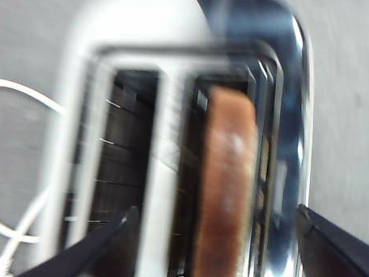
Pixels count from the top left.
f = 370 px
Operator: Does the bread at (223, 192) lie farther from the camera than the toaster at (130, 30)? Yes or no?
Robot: No.
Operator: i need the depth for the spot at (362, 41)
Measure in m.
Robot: 0.374 metres.
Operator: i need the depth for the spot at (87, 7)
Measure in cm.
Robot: 49.1 centimetres.
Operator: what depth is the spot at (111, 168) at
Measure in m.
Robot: 0.253 metres.
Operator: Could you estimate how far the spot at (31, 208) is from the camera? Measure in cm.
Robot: 45.6 centimetres.
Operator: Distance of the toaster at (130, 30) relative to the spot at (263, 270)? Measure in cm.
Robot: 16.8 centimetres.
